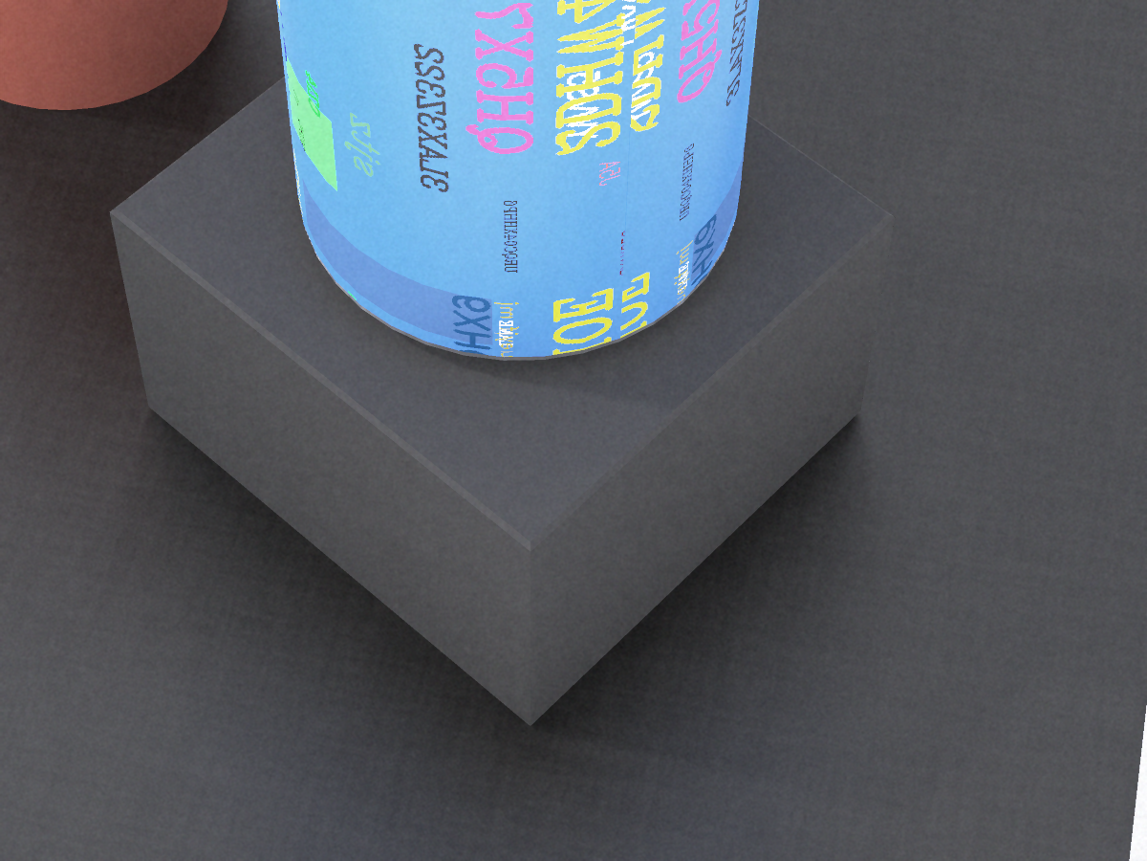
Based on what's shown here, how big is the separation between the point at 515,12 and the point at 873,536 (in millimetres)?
145

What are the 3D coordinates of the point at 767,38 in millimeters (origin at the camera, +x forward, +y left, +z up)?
(518, -35, 71)

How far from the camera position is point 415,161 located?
0.373 meters

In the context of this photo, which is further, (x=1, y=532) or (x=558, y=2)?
(x=1, y=532)

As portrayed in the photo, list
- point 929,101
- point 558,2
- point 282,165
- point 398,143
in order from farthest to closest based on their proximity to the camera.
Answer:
point 929,101 > point 282,165 > point 398,143 > point 558,2

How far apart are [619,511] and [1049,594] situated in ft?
0.270

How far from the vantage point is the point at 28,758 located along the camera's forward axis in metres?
0.436

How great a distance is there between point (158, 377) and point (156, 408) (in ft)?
0.039

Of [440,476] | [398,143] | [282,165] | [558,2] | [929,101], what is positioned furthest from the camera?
[929,101]

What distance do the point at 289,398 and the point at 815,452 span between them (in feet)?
0.307

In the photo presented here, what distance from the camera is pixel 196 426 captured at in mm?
460

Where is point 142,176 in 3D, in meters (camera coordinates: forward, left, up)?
(0.498, 0.076, 0.045)

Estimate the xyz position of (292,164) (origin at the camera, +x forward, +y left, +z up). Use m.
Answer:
(0.431, 0.043, 0.040)

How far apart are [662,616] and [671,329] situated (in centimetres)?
5.7

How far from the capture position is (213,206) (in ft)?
1.400

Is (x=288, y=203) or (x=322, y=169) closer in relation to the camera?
(x=322, y=169)

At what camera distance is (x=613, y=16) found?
0.349m

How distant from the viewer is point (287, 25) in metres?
0.378

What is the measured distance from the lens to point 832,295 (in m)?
0.428

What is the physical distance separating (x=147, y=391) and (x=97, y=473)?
0.051 ft

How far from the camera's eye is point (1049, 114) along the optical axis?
509 millimetres

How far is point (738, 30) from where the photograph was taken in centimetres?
37.4

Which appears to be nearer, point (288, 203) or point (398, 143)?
point (398, 143)
